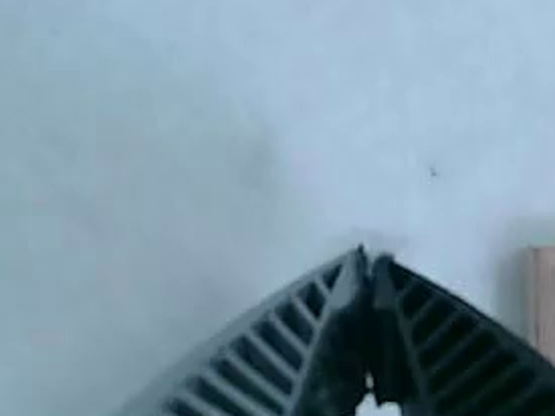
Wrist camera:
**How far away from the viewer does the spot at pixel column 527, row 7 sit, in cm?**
roughly 15.2 cm

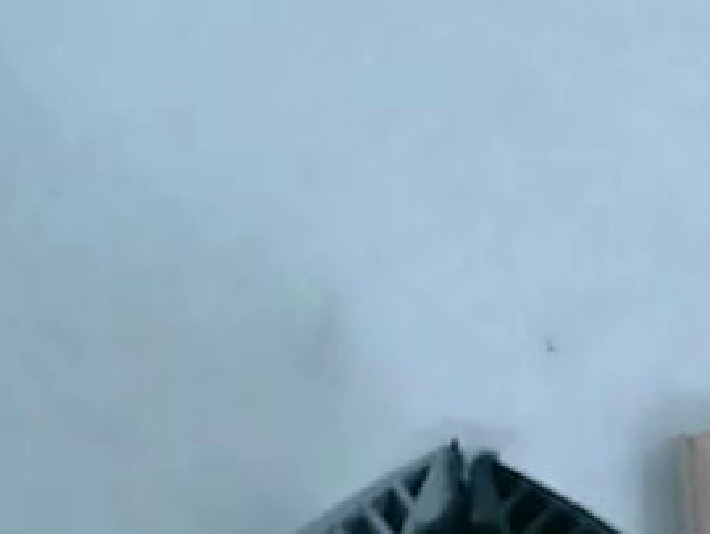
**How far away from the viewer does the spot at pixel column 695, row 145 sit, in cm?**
roughly 15.4 cm

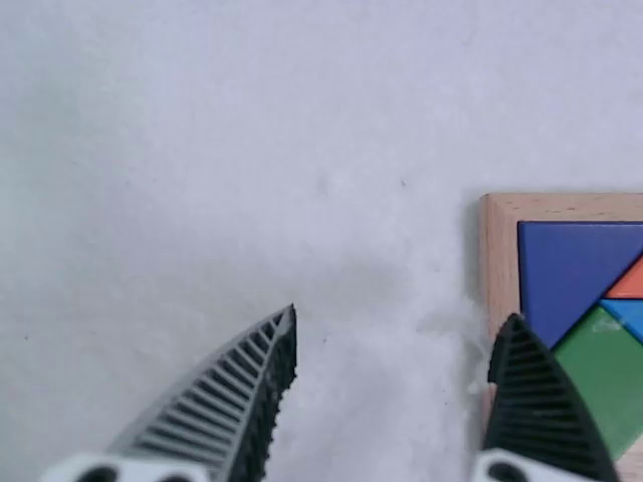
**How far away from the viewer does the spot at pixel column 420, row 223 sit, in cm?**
roughly 16.2 cm

